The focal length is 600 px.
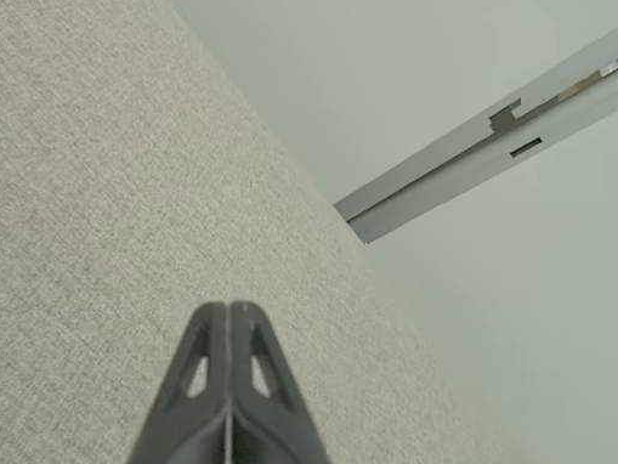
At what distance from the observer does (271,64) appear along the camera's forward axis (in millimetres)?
701

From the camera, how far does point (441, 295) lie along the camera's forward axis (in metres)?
0.84

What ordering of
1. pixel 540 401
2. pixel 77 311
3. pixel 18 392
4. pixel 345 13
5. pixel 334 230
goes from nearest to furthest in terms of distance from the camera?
pixel 18 392 < pixel 77 311 < pixel 334 230 < pixel 345 13 < pixel 540 401

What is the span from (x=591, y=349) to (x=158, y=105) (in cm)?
75.9

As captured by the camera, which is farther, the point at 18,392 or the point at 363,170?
the point at 363,170

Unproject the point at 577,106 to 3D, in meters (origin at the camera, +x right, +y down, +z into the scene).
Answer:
(0.287, -0.134, 0.703)

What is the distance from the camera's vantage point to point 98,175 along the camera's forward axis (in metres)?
0.23

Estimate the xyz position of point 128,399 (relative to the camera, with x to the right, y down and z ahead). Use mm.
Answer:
(-60, 56, 189)

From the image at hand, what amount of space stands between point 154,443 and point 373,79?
67.1cm

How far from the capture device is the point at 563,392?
903mm

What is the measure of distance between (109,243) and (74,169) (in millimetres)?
33

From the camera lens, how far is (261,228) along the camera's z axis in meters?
0.33

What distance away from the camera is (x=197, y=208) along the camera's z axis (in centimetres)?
28.1

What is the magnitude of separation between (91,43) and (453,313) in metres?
0.68

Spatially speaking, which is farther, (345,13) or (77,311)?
(345,13)

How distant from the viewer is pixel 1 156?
0.20m

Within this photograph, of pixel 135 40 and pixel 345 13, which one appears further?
pixel 345 13

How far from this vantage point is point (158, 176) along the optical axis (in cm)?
26.8

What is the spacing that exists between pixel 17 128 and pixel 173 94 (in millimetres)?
124

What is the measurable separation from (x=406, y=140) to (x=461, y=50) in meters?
0.11

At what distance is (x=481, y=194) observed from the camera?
2.516ft

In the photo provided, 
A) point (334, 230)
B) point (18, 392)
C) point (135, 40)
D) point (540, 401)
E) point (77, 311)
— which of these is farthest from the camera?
point (540, 401)

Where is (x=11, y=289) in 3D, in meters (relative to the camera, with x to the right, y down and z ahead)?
(-0.092, 0.017, 0.172)
